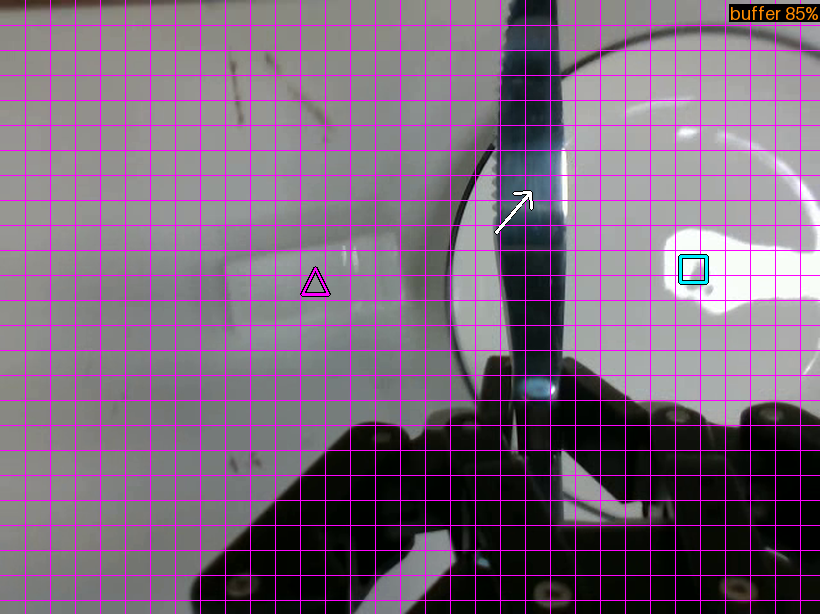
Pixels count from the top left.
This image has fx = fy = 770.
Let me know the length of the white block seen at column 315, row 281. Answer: roughly 7.0 centimetres
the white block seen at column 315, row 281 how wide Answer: roughly 2.8 centimetres
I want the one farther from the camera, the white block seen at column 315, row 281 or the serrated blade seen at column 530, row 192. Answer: the white block
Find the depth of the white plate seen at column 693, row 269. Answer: roughly 30.9 centimetres
